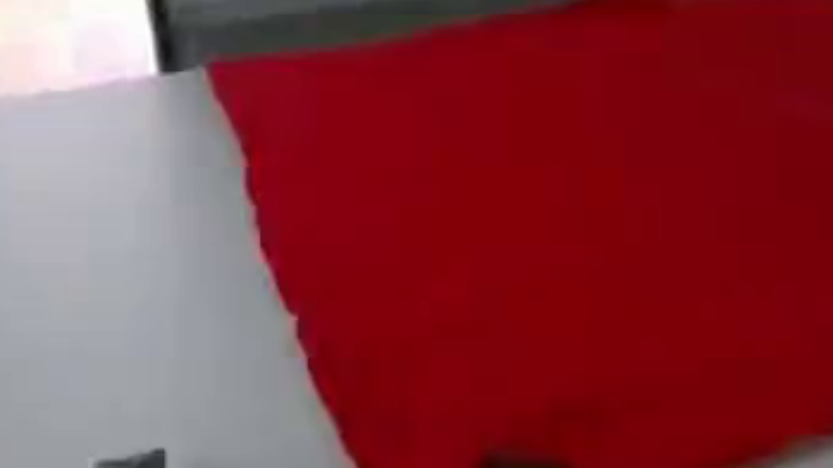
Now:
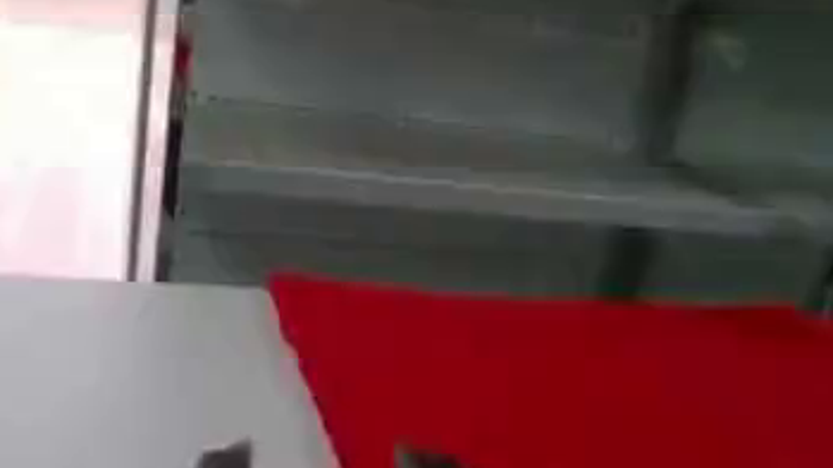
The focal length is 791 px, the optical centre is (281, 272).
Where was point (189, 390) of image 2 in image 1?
[138, 133]
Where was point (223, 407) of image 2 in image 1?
[158, 137]
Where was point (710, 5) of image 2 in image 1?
out of view
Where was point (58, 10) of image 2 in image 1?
out of view
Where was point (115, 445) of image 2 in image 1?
[87, 166]
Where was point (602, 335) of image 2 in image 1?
[463, 45]
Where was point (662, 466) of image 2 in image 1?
[456, 111]
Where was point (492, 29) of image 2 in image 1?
out of view
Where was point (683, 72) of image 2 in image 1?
out of view
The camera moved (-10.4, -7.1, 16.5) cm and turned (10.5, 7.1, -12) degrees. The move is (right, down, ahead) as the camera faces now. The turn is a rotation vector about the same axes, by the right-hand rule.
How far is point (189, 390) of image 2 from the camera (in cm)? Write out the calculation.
In image 1: (138, 133)
Lens distortion: small
Without the rotation = (138, 133) rotated by (-10.5, -7.1, 12) degrees = (56, 239)
Shift in y = 239 - 390 = -151 px
Pixels from centre = 239 - 272 = -33 px
Depth = (focal length * move down - pixels from centre * move ahead) / shift = (791 * (-7.1) - (-33) * 16.5) / (-151) = (-5616.1 - (-544.5)) / (-151) = -5071.6 / (-151) = 33.6 cm
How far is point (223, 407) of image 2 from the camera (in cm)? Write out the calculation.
In image 1: (158, 137)
Lens distortion: small
Without the rotation = (158, 137) rotated by (-10.5, -7.1, 12) degrees = (75, 248)
Shift in y = 248 - 407 = -159 px
Pixels from centre = 248 - 272 = -24 px
Depth = (focal length * move down - pixels from centre * move ahead) / shift = (791 * (-7.1) - (-24) * 16.5) / (-159) = (-5616.1 - (-396)) / (-159) = -5220.1 / (-159) = 32.8 cm
